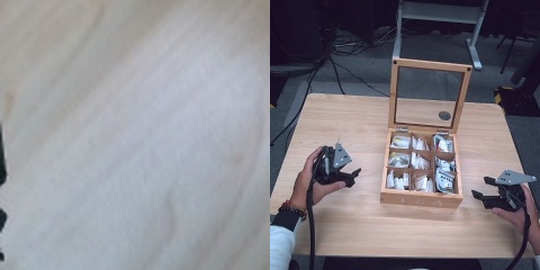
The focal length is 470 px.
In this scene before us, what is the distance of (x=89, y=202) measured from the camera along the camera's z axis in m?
0.190

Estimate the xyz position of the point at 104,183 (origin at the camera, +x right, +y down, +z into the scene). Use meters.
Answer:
(-0.013, 0.020, 0.192)

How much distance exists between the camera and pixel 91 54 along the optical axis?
225mm

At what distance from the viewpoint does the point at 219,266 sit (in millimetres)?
164

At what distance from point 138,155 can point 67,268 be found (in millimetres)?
52

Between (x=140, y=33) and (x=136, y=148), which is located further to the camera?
(x=140, y=33)

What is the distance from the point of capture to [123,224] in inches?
7.16

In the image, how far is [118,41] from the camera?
0.223 meters

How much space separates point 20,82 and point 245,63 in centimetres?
10.9

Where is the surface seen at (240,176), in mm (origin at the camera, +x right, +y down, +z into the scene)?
(40, 16, 176)

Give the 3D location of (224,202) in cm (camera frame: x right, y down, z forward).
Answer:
(3.3, 2.5, 17.4)

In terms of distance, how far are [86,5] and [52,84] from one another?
49 mm

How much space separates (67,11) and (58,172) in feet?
0.298

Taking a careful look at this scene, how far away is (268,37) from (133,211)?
94 millimetres

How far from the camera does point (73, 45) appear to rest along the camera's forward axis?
9.08 inches

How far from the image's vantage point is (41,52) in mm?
235

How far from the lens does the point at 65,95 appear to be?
21.8 centimetres

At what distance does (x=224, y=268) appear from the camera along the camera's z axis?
0.536 ft

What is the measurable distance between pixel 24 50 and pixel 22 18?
0.89 inches
